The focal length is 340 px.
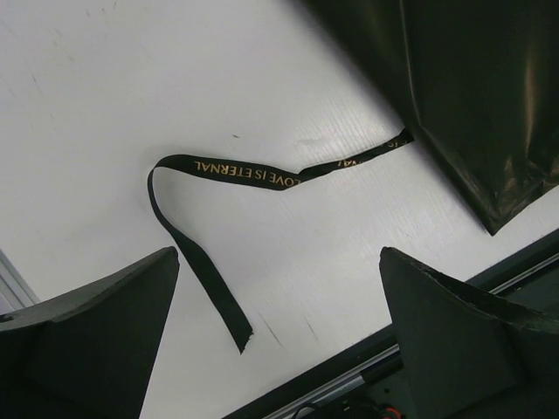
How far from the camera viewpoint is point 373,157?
1.173ft

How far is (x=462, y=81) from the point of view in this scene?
299mm

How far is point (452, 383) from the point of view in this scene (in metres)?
0.086

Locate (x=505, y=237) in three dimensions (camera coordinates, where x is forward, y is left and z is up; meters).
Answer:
(0.375, -0.248, -0.025)

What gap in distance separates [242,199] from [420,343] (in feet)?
0.926

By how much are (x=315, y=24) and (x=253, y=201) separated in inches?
7.42

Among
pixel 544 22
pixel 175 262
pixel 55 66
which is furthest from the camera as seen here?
pixel 55 66

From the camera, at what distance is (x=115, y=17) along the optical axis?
0.339m

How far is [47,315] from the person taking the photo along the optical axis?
2.96 inches

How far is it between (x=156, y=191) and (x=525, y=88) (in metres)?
0.368

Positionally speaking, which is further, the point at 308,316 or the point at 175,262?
the point at 308,316

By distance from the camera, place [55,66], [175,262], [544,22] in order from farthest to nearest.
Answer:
[55,66], [544,22], [175,262]

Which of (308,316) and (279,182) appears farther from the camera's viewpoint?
(308,316)

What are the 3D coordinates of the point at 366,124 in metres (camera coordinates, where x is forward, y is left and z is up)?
(0.355, -0.088, 0.094)

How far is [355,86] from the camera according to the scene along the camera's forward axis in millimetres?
349

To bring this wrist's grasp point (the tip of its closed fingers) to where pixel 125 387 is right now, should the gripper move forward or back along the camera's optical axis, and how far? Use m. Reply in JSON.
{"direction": "back", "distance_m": 0.050}

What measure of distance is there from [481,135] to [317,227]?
0.592 feet

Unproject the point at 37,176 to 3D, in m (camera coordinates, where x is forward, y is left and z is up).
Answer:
(0.366, 0.263, 0.041)

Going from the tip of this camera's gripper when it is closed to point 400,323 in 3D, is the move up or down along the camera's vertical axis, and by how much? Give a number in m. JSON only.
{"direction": "down", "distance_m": 0.022}

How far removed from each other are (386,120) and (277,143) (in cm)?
11.6

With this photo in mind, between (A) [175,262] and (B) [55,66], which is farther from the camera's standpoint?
(B) [55,66]

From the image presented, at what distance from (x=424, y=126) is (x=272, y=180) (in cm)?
16.0

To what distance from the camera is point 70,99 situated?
35.3 cm

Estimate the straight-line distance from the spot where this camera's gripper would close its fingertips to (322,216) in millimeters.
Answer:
227

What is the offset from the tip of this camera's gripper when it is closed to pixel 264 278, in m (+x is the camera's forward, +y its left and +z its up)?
(0.233, 0.018, -0.053)

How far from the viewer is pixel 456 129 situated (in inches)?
12.62

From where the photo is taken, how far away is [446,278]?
0.343ft
